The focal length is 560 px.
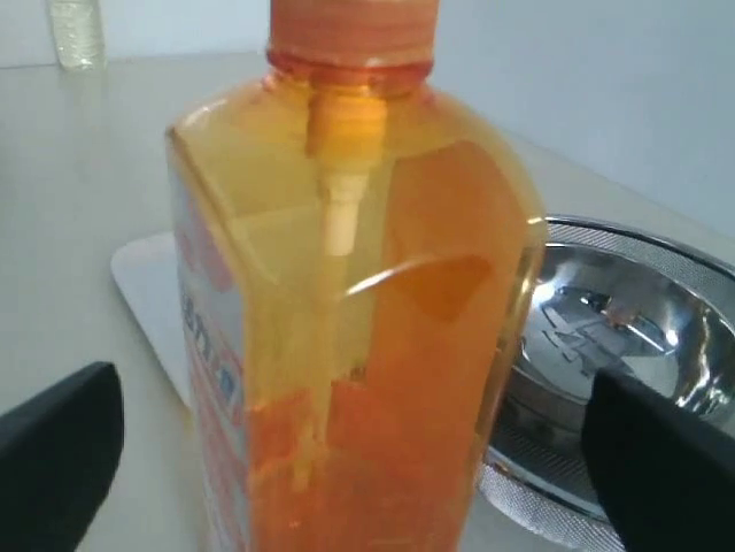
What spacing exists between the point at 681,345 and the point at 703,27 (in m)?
0.34

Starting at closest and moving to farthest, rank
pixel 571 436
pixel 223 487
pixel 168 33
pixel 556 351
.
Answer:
pixel 223 487, pixel 571 436, pixel 556 351, pixel 168 33

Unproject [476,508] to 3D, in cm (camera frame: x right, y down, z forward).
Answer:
(5.4, 12.5, 27.8)

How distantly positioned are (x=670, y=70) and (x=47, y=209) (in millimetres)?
571

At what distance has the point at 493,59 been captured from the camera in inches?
27.96

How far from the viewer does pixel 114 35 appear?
0.82m

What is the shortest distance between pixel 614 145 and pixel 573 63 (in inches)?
3.95

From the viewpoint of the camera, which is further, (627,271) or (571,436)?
(627,271)

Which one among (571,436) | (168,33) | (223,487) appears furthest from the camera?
(168,33)

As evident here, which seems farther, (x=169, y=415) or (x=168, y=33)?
(x=168, y=33)

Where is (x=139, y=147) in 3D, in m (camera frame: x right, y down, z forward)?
(-0.240, -0.111, 0.603)

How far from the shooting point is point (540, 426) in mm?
261

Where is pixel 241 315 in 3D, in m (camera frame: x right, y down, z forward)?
(-0.024, 0.012, 0.108)

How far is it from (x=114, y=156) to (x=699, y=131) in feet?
1.86

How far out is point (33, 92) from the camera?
712mm

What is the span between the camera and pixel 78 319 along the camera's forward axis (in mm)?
366

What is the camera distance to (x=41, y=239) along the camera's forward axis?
44.0 centimetres

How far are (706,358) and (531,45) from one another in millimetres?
469

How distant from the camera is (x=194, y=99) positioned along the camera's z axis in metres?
0.74

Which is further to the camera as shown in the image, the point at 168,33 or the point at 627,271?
the point at 168,33

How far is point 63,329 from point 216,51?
2.186 feet

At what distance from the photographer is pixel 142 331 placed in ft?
1.18

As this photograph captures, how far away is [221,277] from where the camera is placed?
11.6 cm
